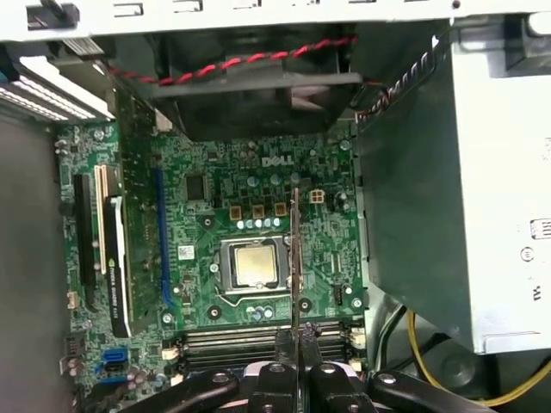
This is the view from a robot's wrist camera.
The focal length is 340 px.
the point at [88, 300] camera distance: 27.0 cm
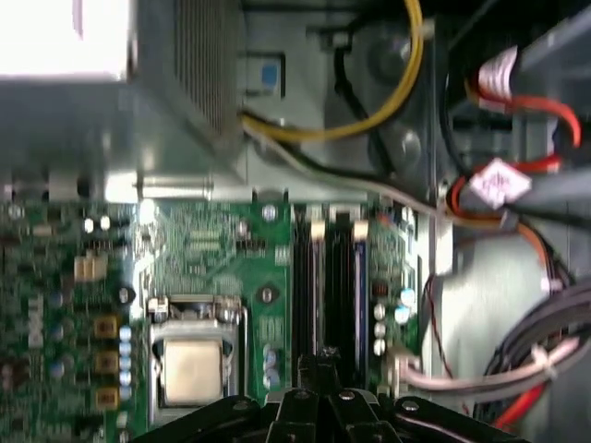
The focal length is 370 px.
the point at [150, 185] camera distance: 19.7 cm
